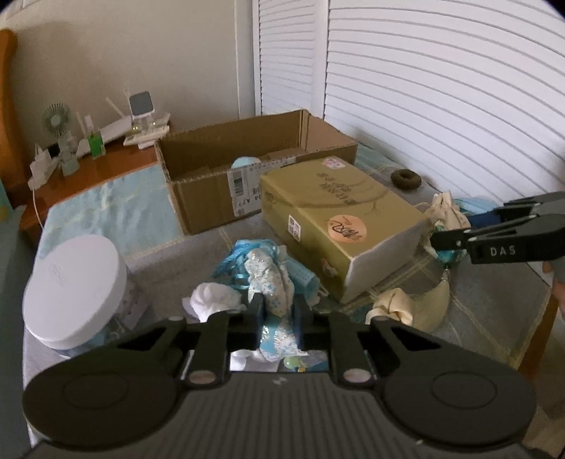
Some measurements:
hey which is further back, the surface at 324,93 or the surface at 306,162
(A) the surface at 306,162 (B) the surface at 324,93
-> (B) the surface at 324,93
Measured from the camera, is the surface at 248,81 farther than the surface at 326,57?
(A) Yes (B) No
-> (A) Yes
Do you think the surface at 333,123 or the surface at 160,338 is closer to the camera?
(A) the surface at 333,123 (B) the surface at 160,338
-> (B) the surface at 160,338
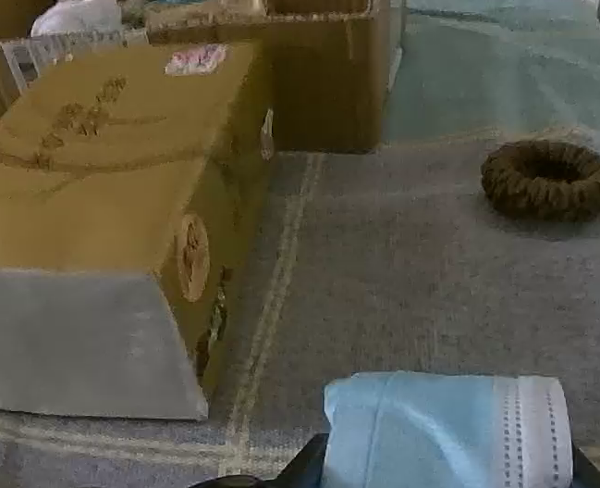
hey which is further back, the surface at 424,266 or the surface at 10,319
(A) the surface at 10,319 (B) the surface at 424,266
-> (B) the surface at 424,266
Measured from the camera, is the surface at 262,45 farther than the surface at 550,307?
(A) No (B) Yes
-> (B) Yes
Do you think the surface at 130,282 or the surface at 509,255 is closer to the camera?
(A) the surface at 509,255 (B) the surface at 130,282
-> (B) the surface at 130,282
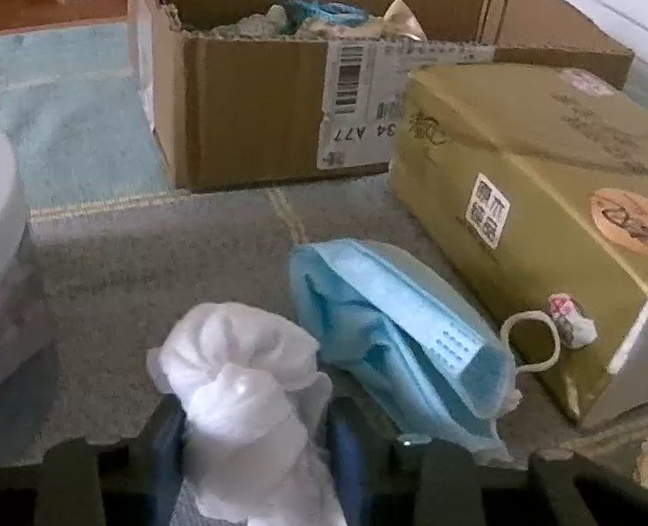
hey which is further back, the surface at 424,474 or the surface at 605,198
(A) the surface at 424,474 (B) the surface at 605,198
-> (B) the surface at 605,198
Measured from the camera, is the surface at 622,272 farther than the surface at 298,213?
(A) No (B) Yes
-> (A) No
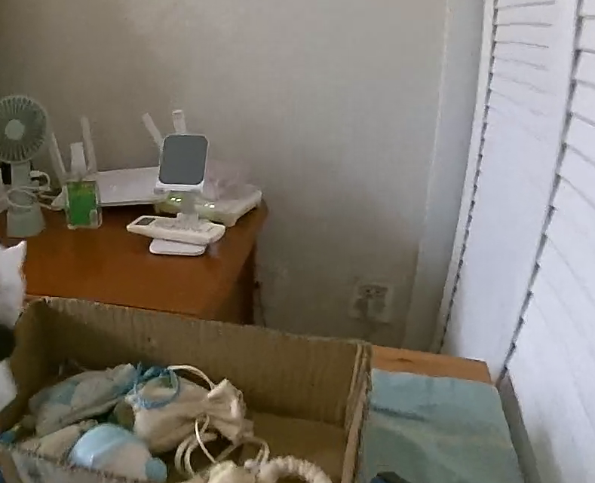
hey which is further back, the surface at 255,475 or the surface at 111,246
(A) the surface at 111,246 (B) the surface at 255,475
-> (A) the surface at 111,246
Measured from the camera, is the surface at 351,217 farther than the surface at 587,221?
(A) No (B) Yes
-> (B) Yes
